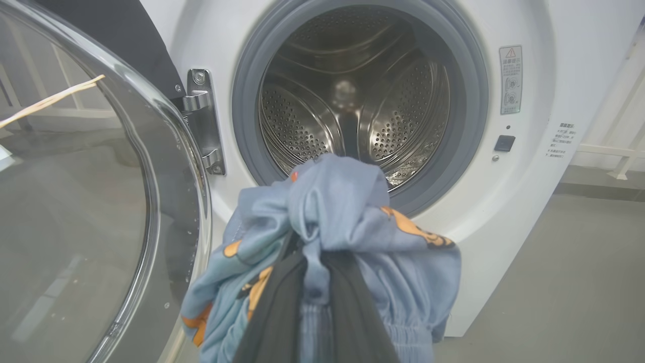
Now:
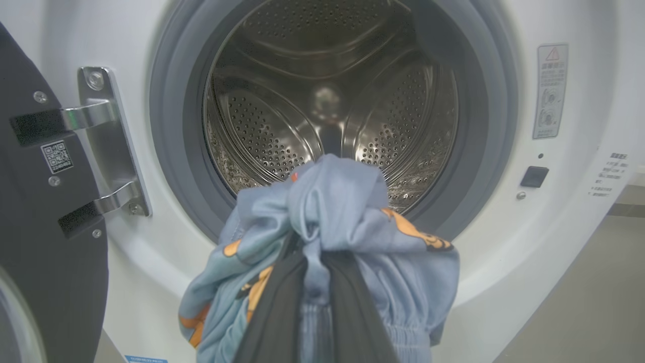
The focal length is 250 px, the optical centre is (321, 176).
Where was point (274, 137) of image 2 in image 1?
[300, 124]
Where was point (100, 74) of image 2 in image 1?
[202, 74]
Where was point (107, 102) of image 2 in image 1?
[206, 92]
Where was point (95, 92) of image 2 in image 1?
[198, 86]
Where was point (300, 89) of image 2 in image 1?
[323, 83]
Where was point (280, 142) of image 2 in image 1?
[304, 129]
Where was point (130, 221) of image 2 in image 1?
[210, 179]
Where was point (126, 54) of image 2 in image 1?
[220, 61]
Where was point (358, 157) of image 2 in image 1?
[372, 141]
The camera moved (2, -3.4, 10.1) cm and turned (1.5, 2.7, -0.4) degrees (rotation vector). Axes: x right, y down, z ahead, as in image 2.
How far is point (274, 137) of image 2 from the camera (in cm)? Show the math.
Same point in image 1: (300, 124)
Lens distortion: small
Without the rotation = (300, 124) rotated by (-1.5, -2.7, 0.4) degrees = (289, 130)
Shift in x = 289 - 274 = 15 px
Pixels from centre = 289 - 321 = -32 px
Depth = (focal length * move right - pixels from centre * move ahead) / shift = (250 * 2 - (-32) * 10.1) / 15 = (500 - (-323.2)) / 15 = 823.2 / 15 = 54.9 cm
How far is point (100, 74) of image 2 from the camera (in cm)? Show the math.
Same point in image 1: (202, 74)
Lens distortion: too large to triangulate
Estimated depth: about 18.8 cm
